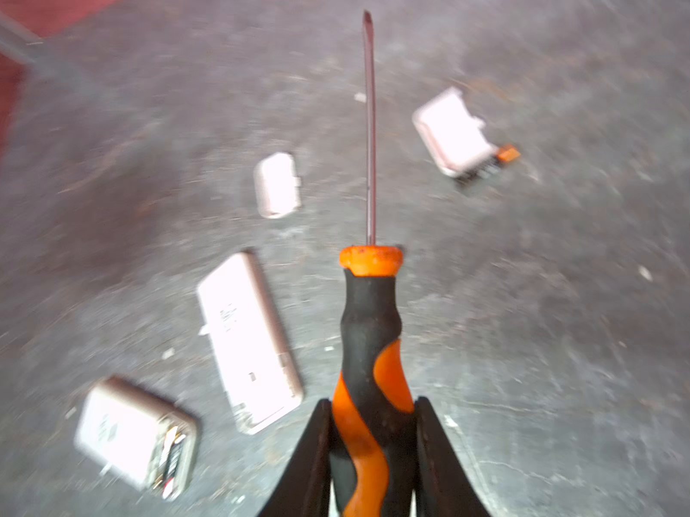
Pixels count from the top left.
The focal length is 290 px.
(1) Which is farther from the spot the photo was taken from, point x=21, y=493 or the screwdriver at pixel x=370, y=313?
Solution: point x=21, y=493
(2) Which is farther from the spot the photo was taken from, point x=50, y=409 or point x=525, y=244?
Solution: point x=50, y=409
(3) Which is farther from the spot the photo was taken from, point x=355, y=406 or point x=87, y=321?
Solution: point x=87, y=321
(4) Which is farther from the spot the photo was taken from, point x=461, y=234 or point x=84, y=104?
Solution: point x=84, y=104
(5) Based on this photo, what's the distance between point x=525, y=244 and the screwdriver at pixel x=370, y=313 (cm)?
Solution: 15.3 cm
(6) Measure the straight-line distance from point x=50, y=409 to point x=355, y=406. Use cm.
Solution: 43.8 cm
